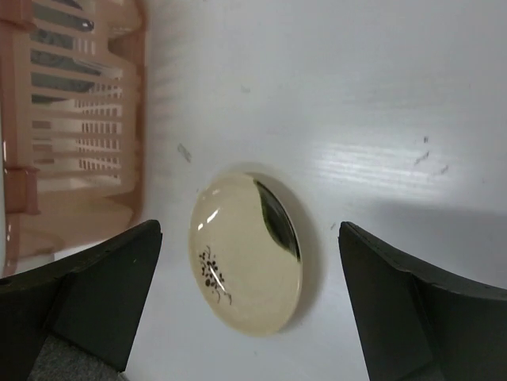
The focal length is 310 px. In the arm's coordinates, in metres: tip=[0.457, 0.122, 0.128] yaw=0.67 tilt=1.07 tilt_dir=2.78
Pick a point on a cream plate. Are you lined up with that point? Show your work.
Cream plate: pixel (243, 249)
Spot straight below the gripper: (351, 212)
Gap right in the picture ≈ -0.111 m
Gap up in the picture ≈ -0.043 m
Picture right, in the arm's axes = (cos(yaw), sin(yaw)) = (cos(0.67), sin(0.67)) = (0.784, 0.621)
Picture up, in the arm's axes = (-sin(yaw), cos(yaw)) = (-0.621, 0.784)
Move = gap right * picture right + gap up * picture up = -0.111 * (0.784, 0.621) + (-0.043) * (-0.621, 0.784) = (-0.060, -0.103) m
Target = tip + move = (0.457, 0.122) + (-0.060, -0.103) = (0.397, 0.019) m
Distance to move = sqrt((-0.060)^2 + (-0.103)^2) = 0.119 m
Lined up (within 0.02 m)? 0.119 >= 0.02, so no
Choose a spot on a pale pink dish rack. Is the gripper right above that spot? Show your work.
Pale pink dish rack: pixel (73, 67)
Spot straight below the gripper: (351, 212)
Gap right in the picture ≈ -0.276 m
Gap up in the picture ≈ 0.146 m
Picture right, in the arm's axes = (cos(yaw), sin(yaw)) = (cos(0.67), sin(0.67)) = (0.784, 0.621)
Picture up, in the arm's axes = (-sin(yaw), cos(yaw)) = (-0.621, 0.784)
Move = gap right * picture right + gap up * picture up = -0.276 * (0.784, 0.621) + 0.146 * (-0.621, 0.784) = (-0.307, -0.057) m
Target = tip + move = (0.457, 0.122) + (-0.307, -0.057) = (0.150, 0.065) m
Distance to move = sqrt((-0.307)^2 + (-0.057)^2) = 0.312 m
Lined up (within 0.02 m)? 0.312 >= 0.02, so no
